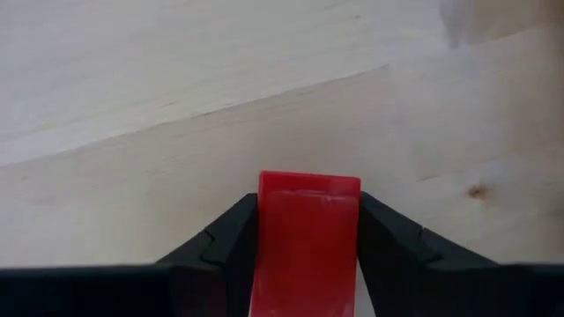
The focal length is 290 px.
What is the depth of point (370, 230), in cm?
8.4
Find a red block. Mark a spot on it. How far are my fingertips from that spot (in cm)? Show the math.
Where the fingertips would meet: pixel (308, 205), depth ≈ 10.9 cm
Red block: pixel (308, 202), depth ≈ 9.2 cm
Ahead = object depth - fingertip depth = 9.2 - 10.9 = -1.7 cm
Right of the fingertips ≈ -0.1 cm
Down from the fingertips ≈ -0.4 cm
Total distance = sqrt(ahead^2 + right^2 + down^2) = sqrt((-1.7)^2 + (-0.1)^2 + (-0.4)^2) = 1.7 cm
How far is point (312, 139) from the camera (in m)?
0.110
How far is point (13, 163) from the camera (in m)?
0.110
